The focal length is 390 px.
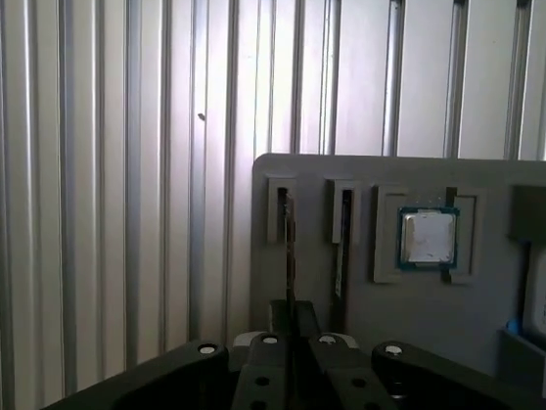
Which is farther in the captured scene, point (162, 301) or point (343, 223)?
point (162, 301)

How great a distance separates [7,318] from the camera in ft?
0.784

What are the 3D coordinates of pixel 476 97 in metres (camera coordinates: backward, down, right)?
(-0.242, -0.067, 0.126)

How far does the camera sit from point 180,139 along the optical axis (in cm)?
23.5

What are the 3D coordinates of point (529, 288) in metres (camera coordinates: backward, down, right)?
(-0.237, 0.051, 0.156)

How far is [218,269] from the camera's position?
0.243 metres

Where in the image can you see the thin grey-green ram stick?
[288, 243]

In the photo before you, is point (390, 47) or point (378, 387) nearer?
point (378, 387)

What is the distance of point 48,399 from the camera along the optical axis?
243 millimetres

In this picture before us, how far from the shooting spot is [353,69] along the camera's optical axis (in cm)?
23.7

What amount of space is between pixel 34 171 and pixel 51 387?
0.457ft

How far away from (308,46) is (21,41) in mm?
172

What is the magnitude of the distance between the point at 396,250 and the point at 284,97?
11.4 cm

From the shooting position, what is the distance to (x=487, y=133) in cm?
24.5

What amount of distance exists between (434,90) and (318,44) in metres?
0.077

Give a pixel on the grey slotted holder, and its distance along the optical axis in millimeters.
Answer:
(408, 305), 242 millimeters

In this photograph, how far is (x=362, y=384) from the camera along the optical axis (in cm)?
9.0

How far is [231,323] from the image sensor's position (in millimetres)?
246

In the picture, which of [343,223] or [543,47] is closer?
[343,223]
